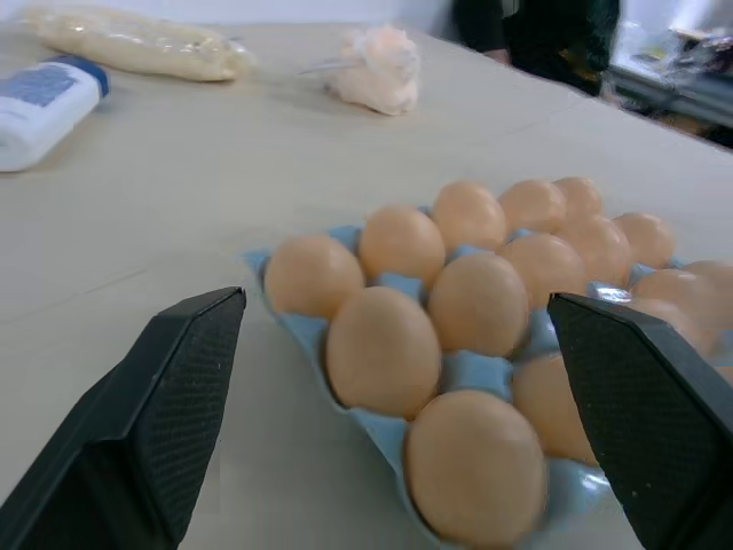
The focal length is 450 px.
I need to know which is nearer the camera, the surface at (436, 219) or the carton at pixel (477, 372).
the carton at pixel (477, 372)
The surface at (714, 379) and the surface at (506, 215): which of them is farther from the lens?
the surface at (506, 215)
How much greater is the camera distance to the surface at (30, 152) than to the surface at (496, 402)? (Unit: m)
around 0.12 meters
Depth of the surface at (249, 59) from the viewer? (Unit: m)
around 0.43 meters
